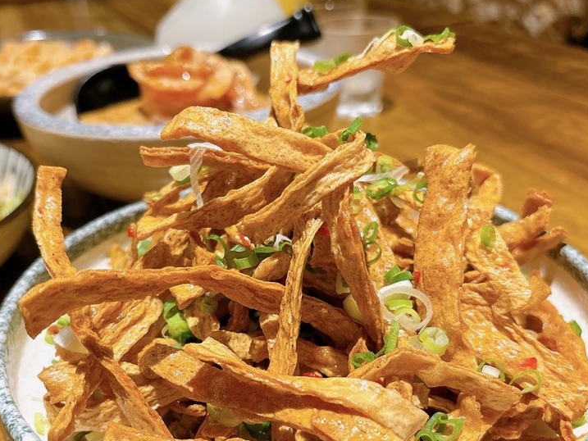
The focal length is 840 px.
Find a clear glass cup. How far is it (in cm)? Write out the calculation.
Location: (354, 44)
Opposite edges: (355, 15), (359, 116)
Size in the image = sqrt((359 - 355)^2 + (116 - 15)^2) = 101 px
True size: about 8.4 cm
Depth = focal length * true size / size in the image = 840 * 8.4 / 101 = 69.9 cm
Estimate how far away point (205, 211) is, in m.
0.303
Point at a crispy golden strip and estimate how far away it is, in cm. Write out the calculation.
Location: (162, 281)
Opposite edges: (31, 288), (359, 329)
Size in the image = sqrt((359 - 31)^2 + (329 - 288)^2) = 331 px
True size: about 10.7 cm
Depth = focal length * true size / size in the image = 840 * 10.7 / 331 = 27.2 cm
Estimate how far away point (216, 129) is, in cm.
27.4
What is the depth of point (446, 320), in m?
0.285
